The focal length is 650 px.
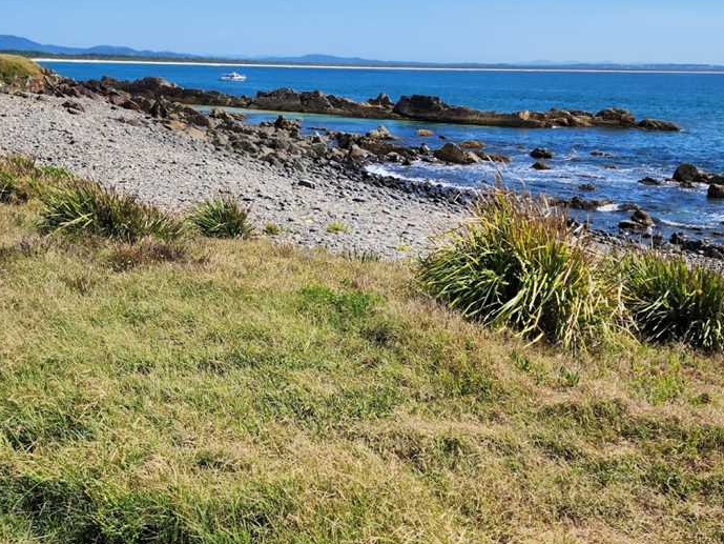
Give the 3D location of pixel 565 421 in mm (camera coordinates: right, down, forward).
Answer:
(1417, 1037, 4443)

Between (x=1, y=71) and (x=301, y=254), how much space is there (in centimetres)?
3864

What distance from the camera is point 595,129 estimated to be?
50060mm

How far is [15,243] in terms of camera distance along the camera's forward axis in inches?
313

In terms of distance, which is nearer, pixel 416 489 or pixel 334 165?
pixel 416 489

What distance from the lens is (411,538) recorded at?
305 centimetres

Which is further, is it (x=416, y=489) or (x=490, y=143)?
(x=490, y=143)

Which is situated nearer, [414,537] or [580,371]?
[414,537]

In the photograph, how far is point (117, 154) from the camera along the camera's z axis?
20078mm

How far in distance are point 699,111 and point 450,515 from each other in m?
80.2

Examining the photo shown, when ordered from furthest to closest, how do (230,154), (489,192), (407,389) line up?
(230,154), (489,192), (407,389)

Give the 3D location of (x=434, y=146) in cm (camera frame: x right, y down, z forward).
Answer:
(420, -722, 3742)

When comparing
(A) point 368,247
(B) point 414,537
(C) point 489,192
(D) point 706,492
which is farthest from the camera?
(A) point 368,247

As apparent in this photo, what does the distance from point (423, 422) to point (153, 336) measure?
2593 mm

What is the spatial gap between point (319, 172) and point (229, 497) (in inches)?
837

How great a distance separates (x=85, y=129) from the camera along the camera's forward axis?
24.4 m

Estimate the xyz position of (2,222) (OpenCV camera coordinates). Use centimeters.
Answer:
(-492, -67, 899)

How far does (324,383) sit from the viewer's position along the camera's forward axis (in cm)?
487

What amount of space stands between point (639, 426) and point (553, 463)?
86cm

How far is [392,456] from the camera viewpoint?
12.9 feet

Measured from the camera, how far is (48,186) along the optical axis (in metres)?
10.7

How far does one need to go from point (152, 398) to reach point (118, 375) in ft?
1.63

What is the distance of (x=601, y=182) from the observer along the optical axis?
2629 centimetres
